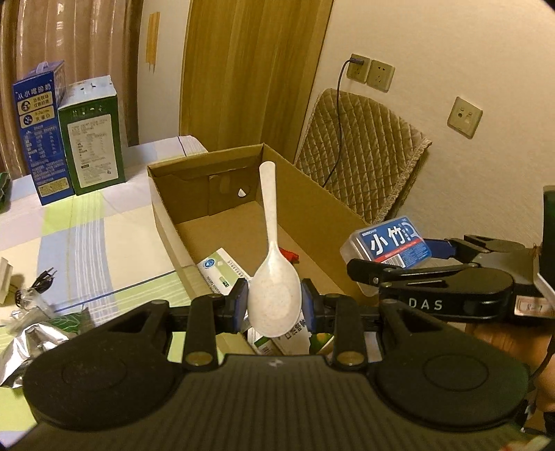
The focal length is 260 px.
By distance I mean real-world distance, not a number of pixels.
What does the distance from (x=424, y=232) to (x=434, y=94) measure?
419mm

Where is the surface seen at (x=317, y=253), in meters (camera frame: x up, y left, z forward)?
(-0.051, -0.068, 0.420)

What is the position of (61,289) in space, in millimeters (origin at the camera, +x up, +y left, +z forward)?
(-104, 328, 285)

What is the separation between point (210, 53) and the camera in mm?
584

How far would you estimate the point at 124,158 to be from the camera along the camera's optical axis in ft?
1.873

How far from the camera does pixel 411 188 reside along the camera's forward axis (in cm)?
71.2

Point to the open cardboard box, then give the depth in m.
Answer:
(312, 194), 0.387 m

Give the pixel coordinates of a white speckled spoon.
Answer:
(272, 257)

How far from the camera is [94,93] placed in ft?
1.246

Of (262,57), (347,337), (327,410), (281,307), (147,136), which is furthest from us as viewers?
(147,136)

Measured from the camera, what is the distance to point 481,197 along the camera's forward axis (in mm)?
536

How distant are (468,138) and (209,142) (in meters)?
0.766

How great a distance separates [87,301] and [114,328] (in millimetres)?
319

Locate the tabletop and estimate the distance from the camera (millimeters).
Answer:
(104, 236), 383 millimeters

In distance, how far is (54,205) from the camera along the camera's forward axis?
1.314ft

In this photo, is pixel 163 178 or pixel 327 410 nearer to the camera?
pixel 327 410

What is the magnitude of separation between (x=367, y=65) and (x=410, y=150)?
0.323m

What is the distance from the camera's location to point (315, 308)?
10.6 centimetres

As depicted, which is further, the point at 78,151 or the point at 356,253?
the point at 78,151

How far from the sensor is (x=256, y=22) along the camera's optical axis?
0.589 meters
